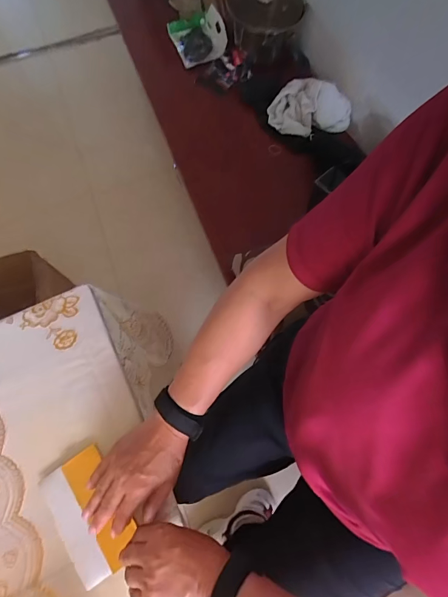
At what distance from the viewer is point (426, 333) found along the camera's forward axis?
215 millimetres

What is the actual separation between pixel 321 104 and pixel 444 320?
0.74 metres

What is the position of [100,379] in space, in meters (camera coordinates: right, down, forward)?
(-0.172, 0.113, 0.499)

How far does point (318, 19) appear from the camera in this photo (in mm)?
695

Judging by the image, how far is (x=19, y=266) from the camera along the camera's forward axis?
792mm

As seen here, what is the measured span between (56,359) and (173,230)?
95.0 cm

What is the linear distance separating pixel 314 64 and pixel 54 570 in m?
0.97

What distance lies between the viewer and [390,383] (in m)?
0.23

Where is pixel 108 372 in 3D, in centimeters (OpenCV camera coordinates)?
(-16.2, 10.3, 50.3)

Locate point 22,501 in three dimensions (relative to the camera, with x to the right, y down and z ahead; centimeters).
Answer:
(-25.2, 25.3, 44.9)

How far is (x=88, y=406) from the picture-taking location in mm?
488

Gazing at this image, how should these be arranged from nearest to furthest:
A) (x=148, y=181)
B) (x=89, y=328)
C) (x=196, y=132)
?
(x=89, y=328)
(x=196, y=132)
(x=148, y=181)

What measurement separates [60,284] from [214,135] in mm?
541

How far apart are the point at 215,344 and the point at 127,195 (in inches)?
39.63

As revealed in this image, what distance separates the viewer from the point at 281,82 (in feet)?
2.68

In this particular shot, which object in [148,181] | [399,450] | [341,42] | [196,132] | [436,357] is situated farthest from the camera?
[148,181]

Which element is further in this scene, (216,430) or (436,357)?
(216,430)

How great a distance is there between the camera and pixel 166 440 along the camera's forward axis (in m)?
0.42

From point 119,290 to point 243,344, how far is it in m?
1.11

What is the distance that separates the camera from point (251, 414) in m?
0.52

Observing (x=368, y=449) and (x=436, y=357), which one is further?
(x=368, y=449)

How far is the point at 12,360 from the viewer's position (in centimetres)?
50.9
